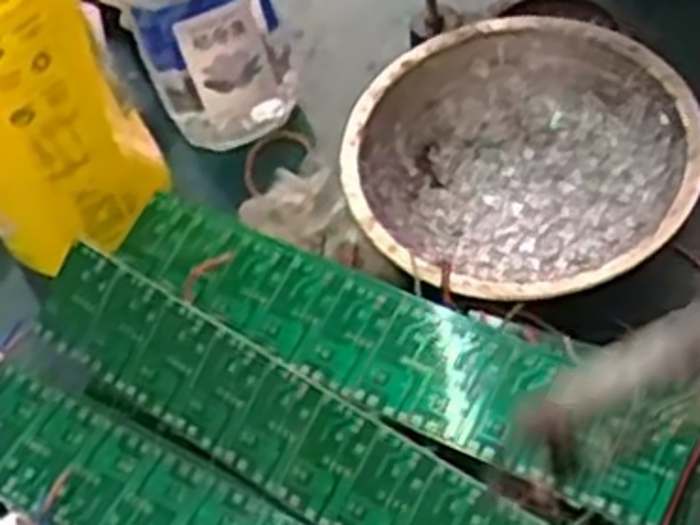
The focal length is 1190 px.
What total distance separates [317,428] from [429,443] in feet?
0.113

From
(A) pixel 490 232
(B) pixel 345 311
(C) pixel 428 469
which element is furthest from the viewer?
(A) pixel 490 232

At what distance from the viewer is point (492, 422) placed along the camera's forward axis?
1.188 feet

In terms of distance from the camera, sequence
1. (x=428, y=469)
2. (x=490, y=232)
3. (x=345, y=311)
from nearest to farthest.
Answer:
(x=428, y=469) < (x=345, y=311) < (x=490, y=232)

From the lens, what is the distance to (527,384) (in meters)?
0.366

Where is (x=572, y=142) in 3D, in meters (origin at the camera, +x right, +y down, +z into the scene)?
(0.088, -0.047, 0.463)

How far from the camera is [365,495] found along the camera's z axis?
36.1cm

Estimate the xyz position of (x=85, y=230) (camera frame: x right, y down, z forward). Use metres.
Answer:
(-0.095, -0.012, 0.453)

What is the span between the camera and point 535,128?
0.468 metres

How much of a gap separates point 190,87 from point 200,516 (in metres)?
0.166

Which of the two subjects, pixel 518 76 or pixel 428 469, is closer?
pixel 428 469

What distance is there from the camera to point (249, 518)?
1.255 feet

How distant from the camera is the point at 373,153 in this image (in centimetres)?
44.0

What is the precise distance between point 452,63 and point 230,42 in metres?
0.085

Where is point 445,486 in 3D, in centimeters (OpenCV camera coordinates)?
(2.8, 6.5, 35.2)

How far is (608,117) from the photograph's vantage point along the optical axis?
0.456 m

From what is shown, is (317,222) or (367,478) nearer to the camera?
(367,478)

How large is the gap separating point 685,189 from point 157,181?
8.19 inches

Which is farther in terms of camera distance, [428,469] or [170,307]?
[170,307]

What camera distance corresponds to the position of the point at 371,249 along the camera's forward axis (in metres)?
0.413

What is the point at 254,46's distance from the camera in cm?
45.9
